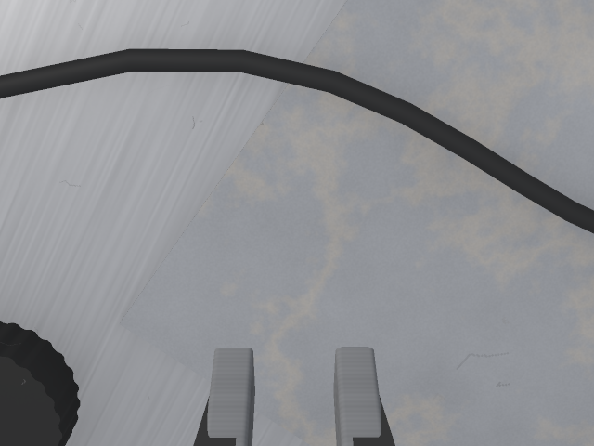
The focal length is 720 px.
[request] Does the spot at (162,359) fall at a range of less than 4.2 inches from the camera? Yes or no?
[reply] no
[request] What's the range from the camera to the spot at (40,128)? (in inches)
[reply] approx. 9 inches
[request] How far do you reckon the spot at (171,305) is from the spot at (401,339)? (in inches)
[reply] approx. 3 inches
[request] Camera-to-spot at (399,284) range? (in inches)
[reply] approx. 9 inches
